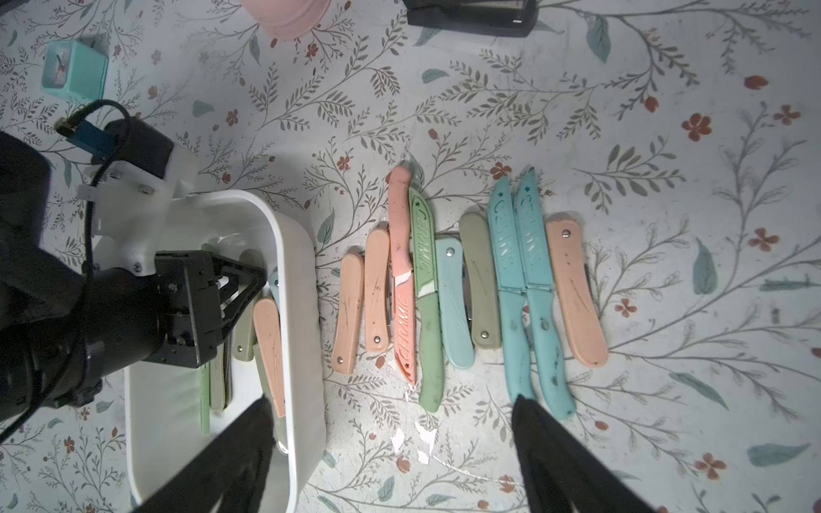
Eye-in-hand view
<question>Is my end effector aligned on the green knife at (423, 232) inside 1 cm?</question>
<answer>No.</answer>
<question>Sideways adjustment for the blue-green fruit knife at (540, 285)? (in cm) Count right as positive.</question>
<answer>+10.4</answer>
<question>How deep is the blue-green fruit knife at (540, 285) relative to the fingertips, in the gripper's pointing direction? (in cm)</question>
<answer>11.8</answer>
<question>How far ahead along the tool axis is the green knife at (423, 232) from the TCP? (in cm)</question>
<answer>16.0</answer>
